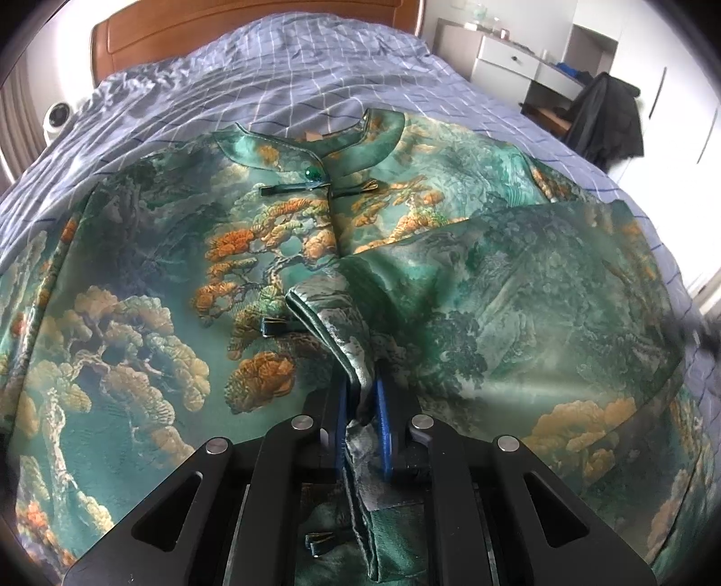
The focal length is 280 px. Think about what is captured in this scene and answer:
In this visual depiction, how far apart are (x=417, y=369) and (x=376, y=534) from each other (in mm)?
66

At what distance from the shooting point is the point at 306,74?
492mm

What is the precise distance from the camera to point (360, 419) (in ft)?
0.312

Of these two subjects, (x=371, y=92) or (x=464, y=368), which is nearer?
(x=464, y=368)

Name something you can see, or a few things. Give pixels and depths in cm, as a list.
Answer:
- green printed garment [149,280]: 11.9 cm
- bed [316,68]: 55.0 cm

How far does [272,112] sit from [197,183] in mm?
213

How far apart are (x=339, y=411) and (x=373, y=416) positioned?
22mm

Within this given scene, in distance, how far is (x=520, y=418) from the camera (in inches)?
3.65

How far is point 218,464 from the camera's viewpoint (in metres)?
0.057

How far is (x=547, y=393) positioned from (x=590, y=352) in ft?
0.104

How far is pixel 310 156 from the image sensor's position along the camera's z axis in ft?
0.584

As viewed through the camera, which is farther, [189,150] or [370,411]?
[189,150]

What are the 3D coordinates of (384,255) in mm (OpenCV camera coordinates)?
(11, -19, 119)

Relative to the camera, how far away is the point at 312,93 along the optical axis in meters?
0.362

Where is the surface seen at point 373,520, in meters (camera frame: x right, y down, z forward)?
(0.005, 0.075, 0.072)

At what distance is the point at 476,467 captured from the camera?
0.063 meters

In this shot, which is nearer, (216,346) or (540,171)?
(216,346)

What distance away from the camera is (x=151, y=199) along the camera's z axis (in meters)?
0.142
